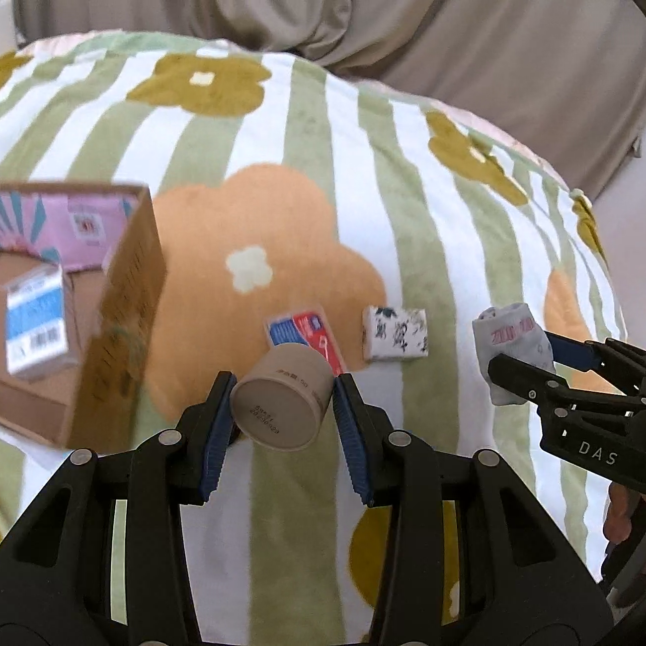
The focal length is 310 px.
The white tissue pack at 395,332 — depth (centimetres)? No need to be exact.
About 28 centimetres.

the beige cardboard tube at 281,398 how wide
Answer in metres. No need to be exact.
About 0.03 metres.

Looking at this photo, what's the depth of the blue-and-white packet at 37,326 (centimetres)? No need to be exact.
About 20 centimetres from the camera.

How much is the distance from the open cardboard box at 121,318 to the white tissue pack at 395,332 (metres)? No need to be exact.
About 0.24 metres.

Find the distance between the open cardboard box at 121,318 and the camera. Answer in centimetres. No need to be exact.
Approximately 18 centimetres.

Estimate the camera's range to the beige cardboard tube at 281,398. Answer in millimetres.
About 102 millimetres from the camera.

